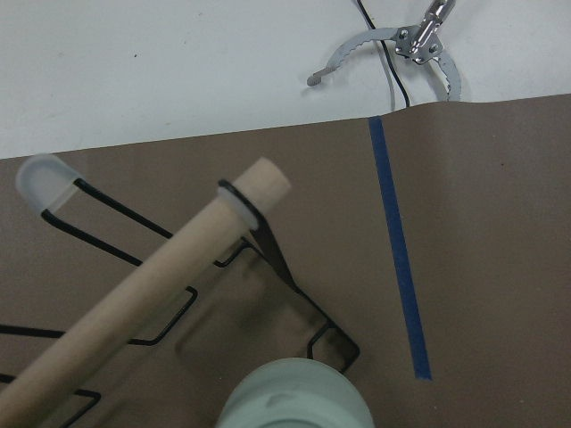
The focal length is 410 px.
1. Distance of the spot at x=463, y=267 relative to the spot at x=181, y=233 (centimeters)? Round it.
Approximately 23 cm.
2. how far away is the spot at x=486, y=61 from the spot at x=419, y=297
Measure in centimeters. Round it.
Approximately 32 cm.
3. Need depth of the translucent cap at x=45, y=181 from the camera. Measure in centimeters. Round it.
Approximately 16 cm.
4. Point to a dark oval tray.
No dark oval tray in this image.
